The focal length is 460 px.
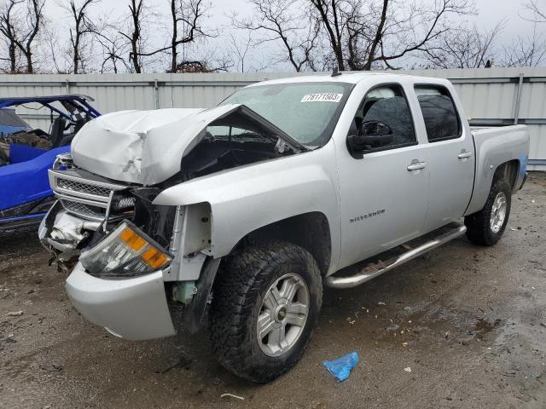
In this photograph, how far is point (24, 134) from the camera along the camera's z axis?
6.20 meters

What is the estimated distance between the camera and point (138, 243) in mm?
2350

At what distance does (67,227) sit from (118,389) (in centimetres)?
109

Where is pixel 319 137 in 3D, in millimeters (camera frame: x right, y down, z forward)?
(329, -475, 3225)

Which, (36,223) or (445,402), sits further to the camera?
(36,223)

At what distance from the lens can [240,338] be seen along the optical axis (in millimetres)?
2547

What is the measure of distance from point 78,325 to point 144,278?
1.71 meters

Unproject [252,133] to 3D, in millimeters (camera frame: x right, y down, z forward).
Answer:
(-149, -507, 3238)

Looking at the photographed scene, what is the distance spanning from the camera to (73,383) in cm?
287

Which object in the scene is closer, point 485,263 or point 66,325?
point 66,325

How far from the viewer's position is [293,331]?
9.77 feet

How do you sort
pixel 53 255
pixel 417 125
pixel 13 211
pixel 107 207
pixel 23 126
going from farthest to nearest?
pixel 23 126, pixel 13 211, pixel 417 125, pixel 53 255, pixel 107 207

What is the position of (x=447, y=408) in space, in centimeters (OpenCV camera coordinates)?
(100, 118, 262)

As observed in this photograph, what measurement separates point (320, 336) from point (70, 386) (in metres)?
1.74

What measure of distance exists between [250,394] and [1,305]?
2.59 metres

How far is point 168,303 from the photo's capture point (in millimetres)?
2469

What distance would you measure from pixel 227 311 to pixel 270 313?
33cm

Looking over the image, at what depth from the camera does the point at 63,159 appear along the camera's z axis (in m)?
3.42

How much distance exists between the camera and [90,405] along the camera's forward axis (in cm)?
266

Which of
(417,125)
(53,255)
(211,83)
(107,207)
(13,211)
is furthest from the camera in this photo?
(211,83)

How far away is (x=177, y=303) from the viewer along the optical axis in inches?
97.9

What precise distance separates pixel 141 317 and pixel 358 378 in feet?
4.77

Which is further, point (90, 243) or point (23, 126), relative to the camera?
point (23, 126)
